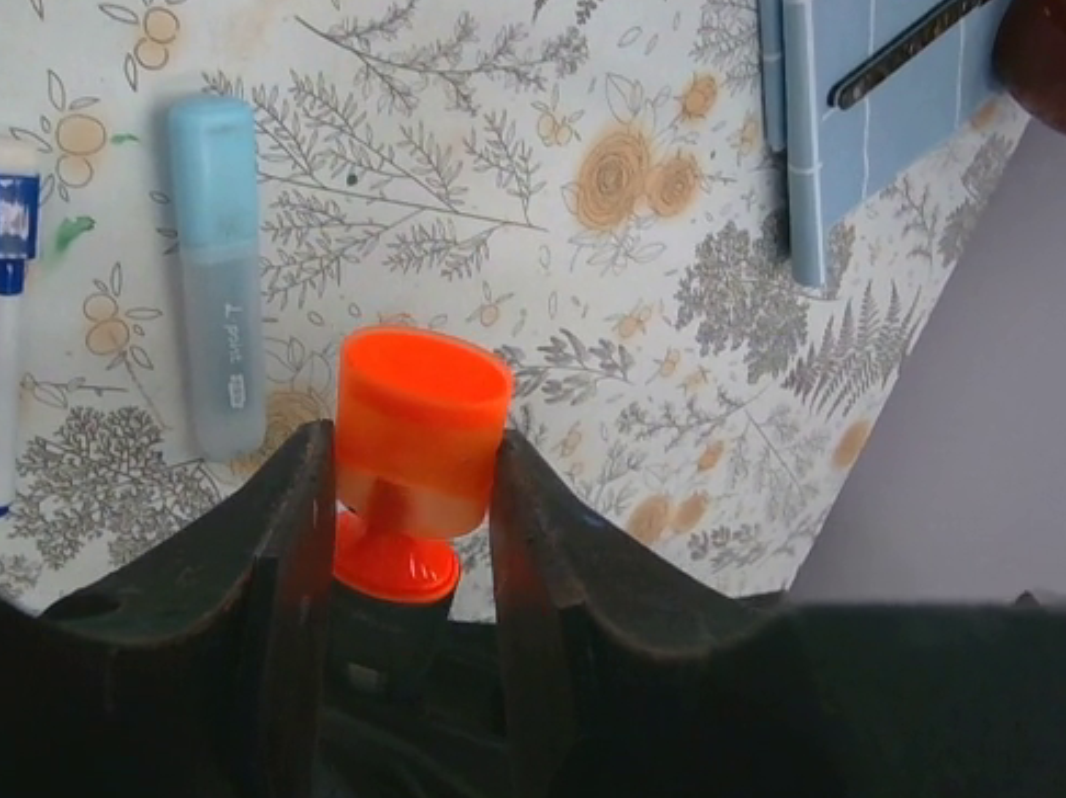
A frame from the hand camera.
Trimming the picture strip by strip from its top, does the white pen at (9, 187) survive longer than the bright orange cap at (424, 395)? no
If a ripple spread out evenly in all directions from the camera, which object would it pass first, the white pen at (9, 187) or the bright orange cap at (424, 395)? the bright orange cap
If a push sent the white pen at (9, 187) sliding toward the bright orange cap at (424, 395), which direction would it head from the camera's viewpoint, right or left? right
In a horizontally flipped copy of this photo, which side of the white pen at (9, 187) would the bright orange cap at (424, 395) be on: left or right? left
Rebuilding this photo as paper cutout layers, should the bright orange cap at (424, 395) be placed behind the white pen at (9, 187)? no
